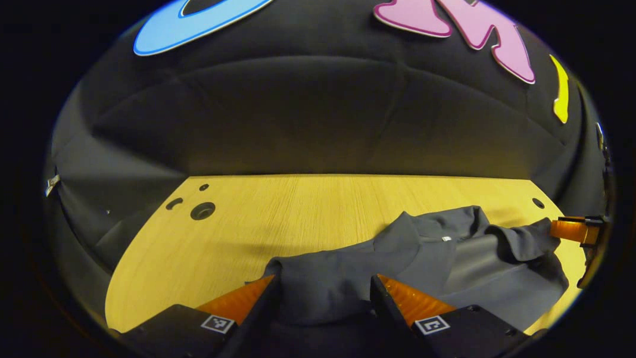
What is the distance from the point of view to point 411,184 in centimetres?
34.5

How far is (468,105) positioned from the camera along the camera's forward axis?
225 millimetres

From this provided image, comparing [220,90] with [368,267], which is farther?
[220,90]

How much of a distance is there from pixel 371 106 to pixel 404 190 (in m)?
0.183

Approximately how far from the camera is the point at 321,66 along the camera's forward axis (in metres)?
0.213

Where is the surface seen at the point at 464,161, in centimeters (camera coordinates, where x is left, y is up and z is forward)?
(-31.3, 5.3, 32.3)

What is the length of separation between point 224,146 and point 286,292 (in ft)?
0.958

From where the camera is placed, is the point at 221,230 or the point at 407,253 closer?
the point at 407,253

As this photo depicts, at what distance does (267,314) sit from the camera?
0.092 m

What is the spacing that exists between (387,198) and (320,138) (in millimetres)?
165

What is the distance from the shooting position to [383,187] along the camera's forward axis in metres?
0.341

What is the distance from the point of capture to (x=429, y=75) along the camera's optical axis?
205 millimetres

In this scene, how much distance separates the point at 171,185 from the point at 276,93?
37.5 centimetres

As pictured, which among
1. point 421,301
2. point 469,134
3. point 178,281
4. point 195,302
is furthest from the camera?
point 469,134

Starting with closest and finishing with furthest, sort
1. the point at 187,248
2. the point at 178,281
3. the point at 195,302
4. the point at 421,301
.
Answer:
the point at 421,301 < the point at 195,302 < the point at 178,281 < the point at 187,248

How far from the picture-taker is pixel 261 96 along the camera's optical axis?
0.246m

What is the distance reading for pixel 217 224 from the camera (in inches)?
10.75

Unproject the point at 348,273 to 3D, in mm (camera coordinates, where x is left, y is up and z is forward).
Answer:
(-34, -119, 187)

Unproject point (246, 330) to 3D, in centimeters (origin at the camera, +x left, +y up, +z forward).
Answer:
(3.7, -8.2, 5.9)

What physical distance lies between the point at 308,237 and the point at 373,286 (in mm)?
138

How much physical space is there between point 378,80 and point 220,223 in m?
0.343

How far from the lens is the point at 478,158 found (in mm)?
304

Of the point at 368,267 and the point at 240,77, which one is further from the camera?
the point at 240,77
